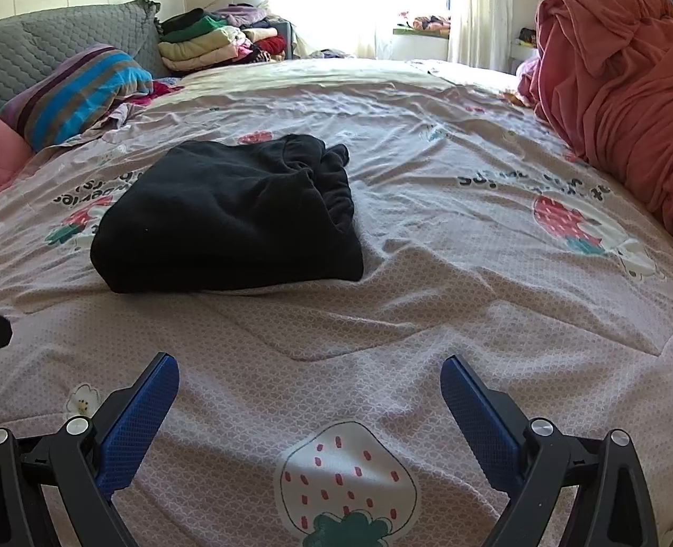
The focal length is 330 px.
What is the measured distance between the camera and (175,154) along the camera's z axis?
0.312 metres

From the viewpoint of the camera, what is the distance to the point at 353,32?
7.344 ft

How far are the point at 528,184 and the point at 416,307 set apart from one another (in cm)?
28.8

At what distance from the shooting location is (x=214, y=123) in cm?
56.1

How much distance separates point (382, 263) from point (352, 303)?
4.2cm

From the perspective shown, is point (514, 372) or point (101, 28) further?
point (101, 28)

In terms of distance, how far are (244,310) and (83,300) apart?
0.476 feet

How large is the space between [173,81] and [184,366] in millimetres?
1679

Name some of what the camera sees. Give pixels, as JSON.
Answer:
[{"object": "heaped pink blanket", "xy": [652, 95]}]

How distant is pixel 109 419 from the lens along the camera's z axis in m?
0.064

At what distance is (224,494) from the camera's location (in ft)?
0.376

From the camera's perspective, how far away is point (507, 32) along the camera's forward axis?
2.026 m

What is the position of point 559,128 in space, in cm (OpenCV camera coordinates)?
(47.8, -29.8, 51.4)

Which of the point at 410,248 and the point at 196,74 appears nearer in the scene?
the point at 410,248

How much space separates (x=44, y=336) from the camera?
172 mm

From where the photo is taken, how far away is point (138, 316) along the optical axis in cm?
19.5

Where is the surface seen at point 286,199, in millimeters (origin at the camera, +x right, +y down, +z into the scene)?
(-31, -46, 197)

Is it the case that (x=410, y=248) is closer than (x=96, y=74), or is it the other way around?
(x=410, y=248)
